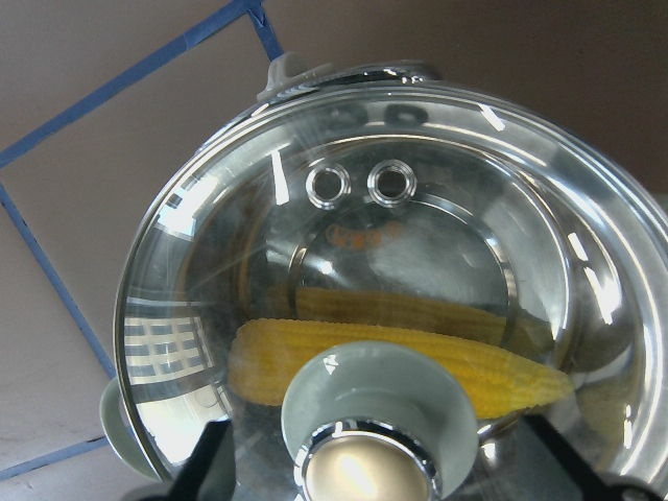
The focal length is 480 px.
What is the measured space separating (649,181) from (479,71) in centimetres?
11.8

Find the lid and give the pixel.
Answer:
(418, 241)

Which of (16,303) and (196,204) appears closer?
(196,204)

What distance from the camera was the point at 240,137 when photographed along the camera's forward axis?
0.18 m

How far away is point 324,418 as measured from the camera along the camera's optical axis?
0.14 m

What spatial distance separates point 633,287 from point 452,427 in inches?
3.45

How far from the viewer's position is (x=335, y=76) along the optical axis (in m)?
0.18

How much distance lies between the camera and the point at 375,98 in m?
0.17

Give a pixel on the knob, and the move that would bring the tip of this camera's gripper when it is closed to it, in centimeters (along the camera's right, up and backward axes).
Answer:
(366, 463), offset (-0.4, 0.2, 3.0)

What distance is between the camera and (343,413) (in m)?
0.14

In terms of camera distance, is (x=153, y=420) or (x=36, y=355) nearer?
(x=153, y=420)

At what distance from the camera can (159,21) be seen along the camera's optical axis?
30.8cm

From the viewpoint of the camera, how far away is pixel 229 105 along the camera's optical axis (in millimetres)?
315

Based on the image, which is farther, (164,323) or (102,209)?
(102,209)

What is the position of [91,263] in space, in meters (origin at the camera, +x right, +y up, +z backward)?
(-0.191, -0.012, -0.369)

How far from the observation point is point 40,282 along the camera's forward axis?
0.38 metres

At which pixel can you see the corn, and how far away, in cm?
(472, 368), 23.9 cm

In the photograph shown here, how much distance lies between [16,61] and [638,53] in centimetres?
39.7

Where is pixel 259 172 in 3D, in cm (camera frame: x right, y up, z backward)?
(-3.3, 3.0, -19.6)

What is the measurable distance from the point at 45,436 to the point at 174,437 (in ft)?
0.93
